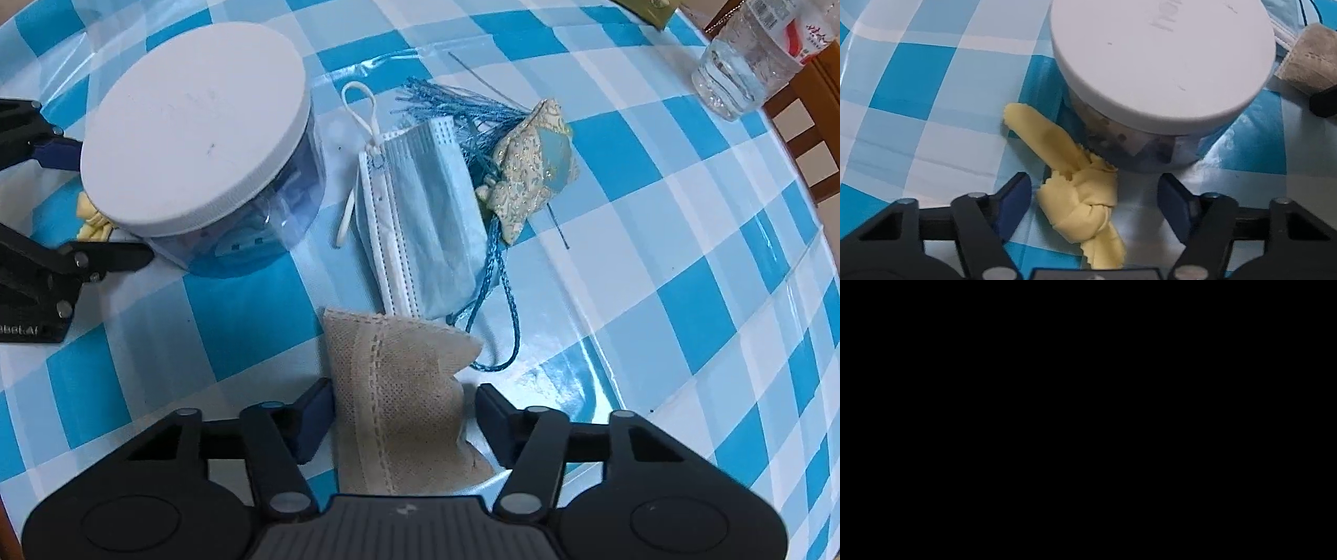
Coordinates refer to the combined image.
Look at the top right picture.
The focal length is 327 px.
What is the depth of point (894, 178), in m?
0.166
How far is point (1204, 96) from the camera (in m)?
0.112
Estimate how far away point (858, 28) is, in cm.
21.5
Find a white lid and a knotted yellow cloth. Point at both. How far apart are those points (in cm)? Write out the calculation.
White lid: pixel (1162, 36), depth ≈ 12.3 cm
Knotted yellow cloth: pixel (1075, 193), depth ≈ 14.1 cm
Gap in the image plane ≈ 7.5 cm
Depth gap = 14.1 − 12.3 = 1.8 cm
Distance = √(gap in the image plane² + depth gap²) = √(7.5² + 1.8²) = 7.7 cm
